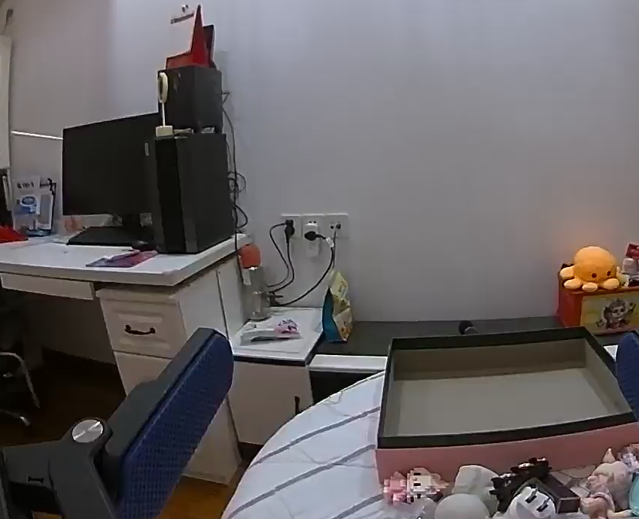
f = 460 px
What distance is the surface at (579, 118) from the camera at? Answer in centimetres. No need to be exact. About 130 cm.
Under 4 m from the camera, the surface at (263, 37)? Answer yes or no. Yes.
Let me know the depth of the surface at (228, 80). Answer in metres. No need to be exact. It's roughly 1.59 m from the lens.
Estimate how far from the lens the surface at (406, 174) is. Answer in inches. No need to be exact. Its depth is about 59 in.
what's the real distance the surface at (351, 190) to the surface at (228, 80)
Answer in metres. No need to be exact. Somewhere around 0.61 m.
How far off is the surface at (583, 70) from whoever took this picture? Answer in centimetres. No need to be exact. Roughly 125 cm.
